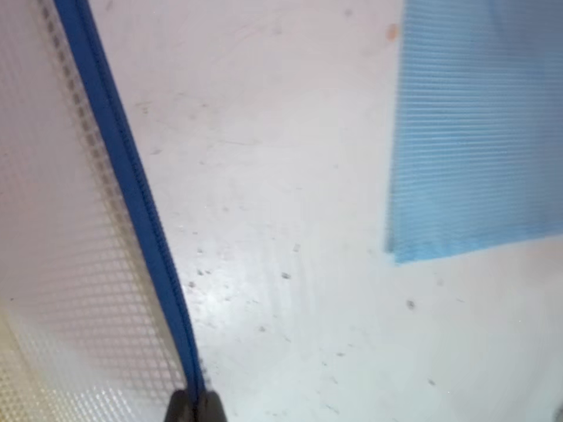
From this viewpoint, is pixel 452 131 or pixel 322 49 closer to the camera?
pixel 322 49

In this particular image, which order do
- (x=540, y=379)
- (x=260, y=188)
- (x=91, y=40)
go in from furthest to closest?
(x=540, y=379) → (x=260, y=188) → (x=91, y=40)

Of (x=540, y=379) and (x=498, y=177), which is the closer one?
(x=498, y=177)

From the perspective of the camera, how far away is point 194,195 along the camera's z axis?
161 mm

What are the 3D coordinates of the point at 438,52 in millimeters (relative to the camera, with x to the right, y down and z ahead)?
(72, -72, 211)

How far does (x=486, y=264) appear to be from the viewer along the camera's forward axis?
26.4cm

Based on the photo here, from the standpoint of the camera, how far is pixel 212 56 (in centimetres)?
15.3

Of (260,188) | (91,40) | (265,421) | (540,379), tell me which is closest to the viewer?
(91,40)

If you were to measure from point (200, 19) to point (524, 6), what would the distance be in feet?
0.58

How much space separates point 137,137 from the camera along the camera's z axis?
0.472 feet

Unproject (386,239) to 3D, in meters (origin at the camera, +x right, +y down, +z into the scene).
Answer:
(0.050, 0.013, 0.221)

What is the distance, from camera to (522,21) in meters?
0.23

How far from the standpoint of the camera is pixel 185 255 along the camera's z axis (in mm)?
165

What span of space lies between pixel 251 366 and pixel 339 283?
0.06 meters

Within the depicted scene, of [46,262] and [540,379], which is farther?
[540,379]

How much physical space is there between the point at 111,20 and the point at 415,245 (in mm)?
182

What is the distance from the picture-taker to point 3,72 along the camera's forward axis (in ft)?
0.38

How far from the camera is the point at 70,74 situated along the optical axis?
12.6cm

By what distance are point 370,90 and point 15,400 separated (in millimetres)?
198

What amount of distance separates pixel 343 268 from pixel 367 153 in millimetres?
54

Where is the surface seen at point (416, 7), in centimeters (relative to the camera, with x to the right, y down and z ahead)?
(5.9, -8.9, 19.8)

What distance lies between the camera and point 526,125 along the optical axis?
25.3cm

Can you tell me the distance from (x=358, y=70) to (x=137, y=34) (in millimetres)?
101
